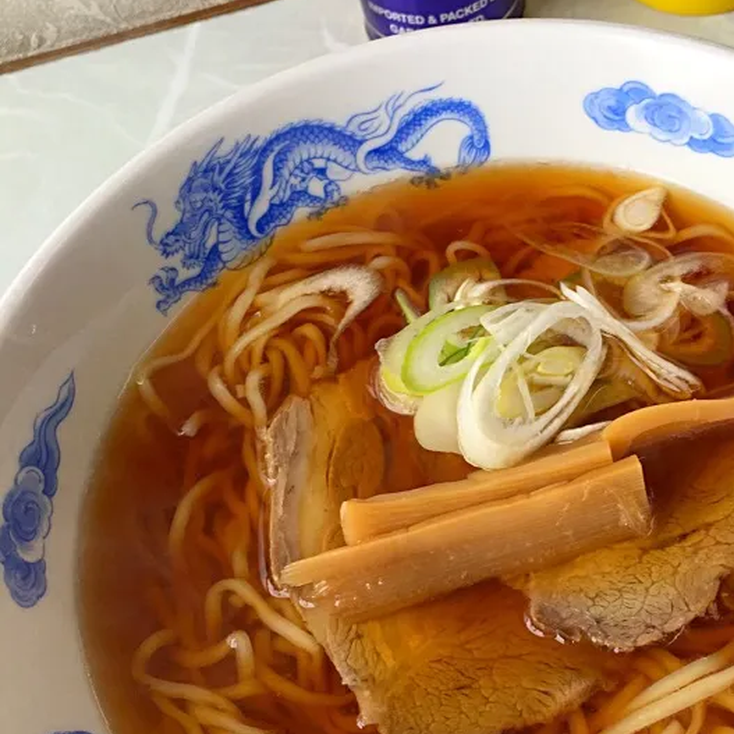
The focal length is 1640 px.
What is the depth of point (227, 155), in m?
0.382
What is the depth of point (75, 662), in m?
0.357
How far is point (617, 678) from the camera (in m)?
0.371
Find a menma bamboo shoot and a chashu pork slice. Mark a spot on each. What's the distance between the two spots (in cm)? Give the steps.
Menma bamboo shoot: at (479, 543), depth ≈ 36.8 cm
Chashu pork slice: at (433, 641), depth ≈ 37.4 cm
Offset in the image plane ≈ 2.5 cm
Depth offset = 37.4 - 36.8 = 0.6 cm
Total distance = sqrt(offset in the image plane^2 + depth offset^2) = sqrt(2.5^2 + 0.6^2) = 2.6 cm
